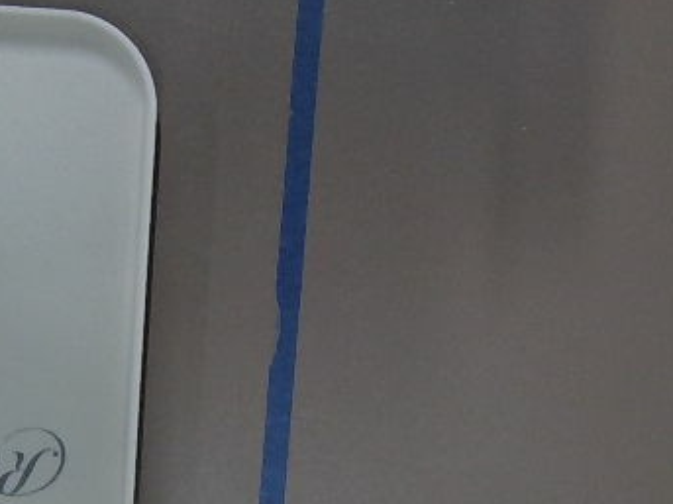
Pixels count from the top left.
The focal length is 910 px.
| the spot at column 365, row 263 range from camera | 35.9 centimetres |
| camera range to the spot at column 6, row 122 | 35.1 centimetres |
| direct distance the spot at column 108, row 399–the spot at column 193, row 365 | 3.6 centimetres |
| estimated 3D distance, the spot at column 365, row 263 to the spot at column 6, row 122 | 14.9 centimetres |
| the spot at column 128, row 201 distance from lens | 35.3 centimetres |
| straight-line distance the spot at column 444, row 126 to the spot at column 128, row 201 | 12.7 centimetres |
